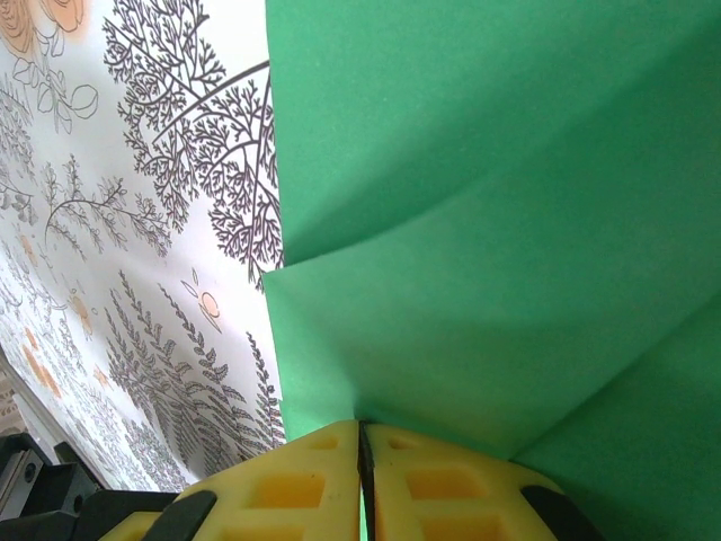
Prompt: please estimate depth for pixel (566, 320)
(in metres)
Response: 0.056 m

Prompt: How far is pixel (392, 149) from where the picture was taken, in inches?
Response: 2.5 in

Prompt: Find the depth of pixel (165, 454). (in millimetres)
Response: 203 mm

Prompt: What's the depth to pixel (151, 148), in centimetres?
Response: 10.7 cm

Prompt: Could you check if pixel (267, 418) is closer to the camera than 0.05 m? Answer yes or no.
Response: No

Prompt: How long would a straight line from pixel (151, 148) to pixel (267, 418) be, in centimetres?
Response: 7.6 cm

